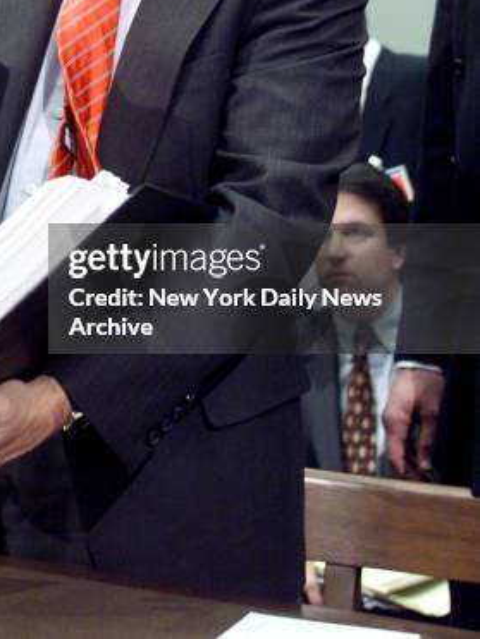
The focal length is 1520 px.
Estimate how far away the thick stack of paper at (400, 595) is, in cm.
232.4
